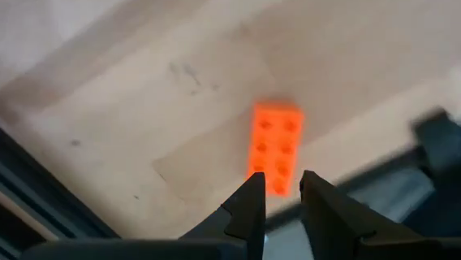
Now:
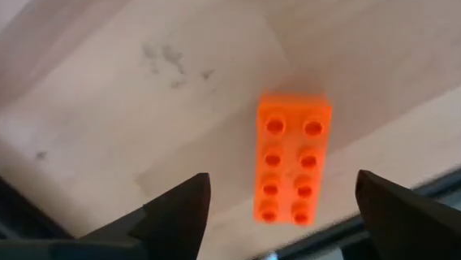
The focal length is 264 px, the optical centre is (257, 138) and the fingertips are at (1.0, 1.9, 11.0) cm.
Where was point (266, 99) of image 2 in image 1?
[259, 106]
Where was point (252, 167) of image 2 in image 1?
[246, 153]
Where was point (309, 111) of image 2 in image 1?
[289, 116]
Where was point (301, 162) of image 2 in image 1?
[281, 150]
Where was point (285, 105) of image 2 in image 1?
[272, 111]
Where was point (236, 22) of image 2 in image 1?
[239, 51]
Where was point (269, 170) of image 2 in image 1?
[259, 155]
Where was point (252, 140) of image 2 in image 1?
[247, 134]
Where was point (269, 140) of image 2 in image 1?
[260, 135]
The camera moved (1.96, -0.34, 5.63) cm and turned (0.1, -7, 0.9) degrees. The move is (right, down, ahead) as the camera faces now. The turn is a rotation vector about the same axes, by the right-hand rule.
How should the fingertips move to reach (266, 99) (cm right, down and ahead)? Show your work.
Match in image 1: (259, 106)
Lens distortion: small
Without the rotation = (259, 106) rotated by (-0.1, 7, -0.9) degrees = (291, 106)
Disparity in x = 291 - 266 = 25 px
Pixels from centre = 291 - 257 = 34 px
Depth = (focal length * move right - pixels from centre * move ahead) / disparity = (264 * 1.96 - 34 * 5.63) / 25 = (517.44 - 191.42) / 25 = 326.02 / 25 = 13.0 cm
Right of the camera = (x - centre x) * depth / focal length = (266 - 257) * 13.0 / 264 = 0.4 cm
Down from the camera = (y - centre y) * depth / focal length = (99 - 138) * 13.0 / 264 = -1.9 cm
From the fingertips = (right, down, depth) - fingertips = (0.4, -1.9, 13.0) - (1.0, 1.9, 11.0) = (-0.6, -3.8, 2.0) cm
Between the fingers? no
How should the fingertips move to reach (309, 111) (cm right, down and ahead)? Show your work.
Match in image 1: (289, 116)
Lens distortion: small
Without the rotation = (289, 116) rotated by (-0.1, 7, -0.9) degrees = (322, 115)
Disparity in x = 322 - 309 = 13 px
Pixels from centre = 322 - 257 = 65 px
Depth = (focal length * move right - pixels from centre * move ahead) / disparity = (264 * 1.96 - 65 * 5.63) / 13 = (517.44 - 365.95) / 13 = 151.49 / 13 = 11.7 cm
Right of the camera = (x - centre x) * depth / focal length = (309 - 257) * 11.7 / 264 = 2.3 cm
Down from the camera = (y - centre y) * depth / focal length = (111 - 138) * 11.7 / 264 = -1.2 cm
From the fingertips = (right, down, depth) - fingertips = (2.3, -1.2, 11.7) - (1.0, 1.9, 11.0) = (1.3, -3.1, 0.7) cm
Between the fingers? no
